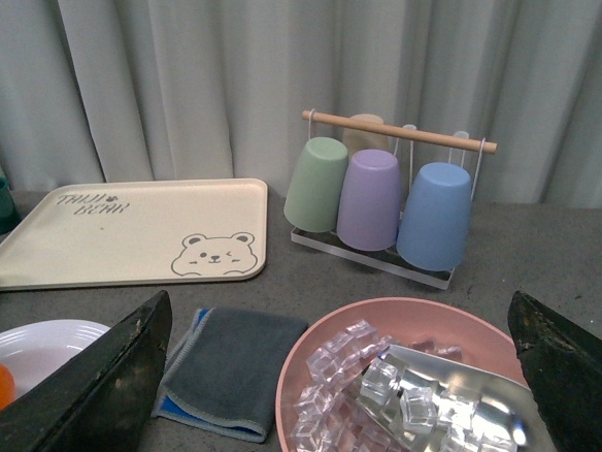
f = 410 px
Ignoring sideways offset, the white plate near (33, 349) is ahead of the fingertips along the gripper's pointing direction by 208 mm.
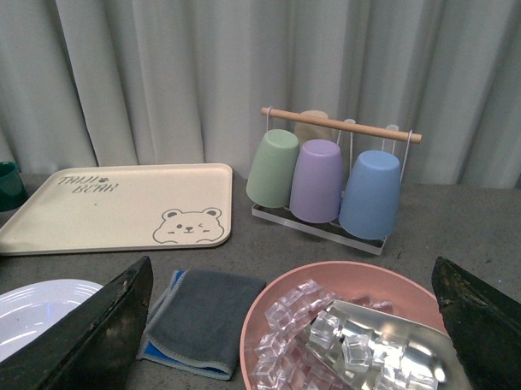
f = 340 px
Ignoring sideways offset, the white plate near (19, 315) is ahead of the fingertips along the gripper's pointing direction by 194 mm.
